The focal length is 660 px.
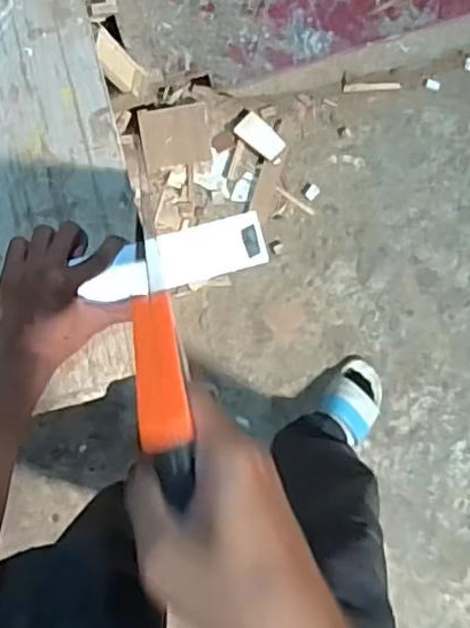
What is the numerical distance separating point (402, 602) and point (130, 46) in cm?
114.3

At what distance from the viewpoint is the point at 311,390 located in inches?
52.27

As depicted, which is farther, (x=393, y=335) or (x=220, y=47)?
(x=393, y=335)

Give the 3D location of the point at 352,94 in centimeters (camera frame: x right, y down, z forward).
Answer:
(23.0, -42.9, 127.5)

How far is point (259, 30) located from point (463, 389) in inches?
30.80

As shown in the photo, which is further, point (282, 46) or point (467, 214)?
point (467, 214)

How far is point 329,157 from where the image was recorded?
4.258 feet

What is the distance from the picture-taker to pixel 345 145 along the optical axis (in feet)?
4.258

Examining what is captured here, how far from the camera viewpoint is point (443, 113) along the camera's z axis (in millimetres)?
1301

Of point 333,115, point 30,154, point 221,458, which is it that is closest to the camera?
point 221,458

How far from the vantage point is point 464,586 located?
1359 millimetres

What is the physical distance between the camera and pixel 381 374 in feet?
4.366

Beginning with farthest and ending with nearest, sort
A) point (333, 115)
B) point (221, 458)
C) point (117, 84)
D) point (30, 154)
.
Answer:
point (333, 115), point (117, 84), point (30, 154), point (221, 458)

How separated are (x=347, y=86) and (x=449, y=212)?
0.316 metres

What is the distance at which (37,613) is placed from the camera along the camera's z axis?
481 millimetres

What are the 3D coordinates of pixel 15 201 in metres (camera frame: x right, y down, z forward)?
(-0.206, -0.105, 0.599)

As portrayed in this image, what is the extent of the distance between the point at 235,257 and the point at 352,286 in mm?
744

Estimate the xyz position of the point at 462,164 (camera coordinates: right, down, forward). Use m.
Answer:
(0.442, -0.293, 1.308)

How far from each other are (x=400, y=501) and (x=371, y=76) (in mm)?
795

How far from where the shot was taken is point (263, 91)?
1.185m

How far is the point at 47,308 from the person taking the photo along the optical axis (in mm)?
560

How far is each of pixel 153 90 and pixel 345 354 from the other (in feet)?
2.059
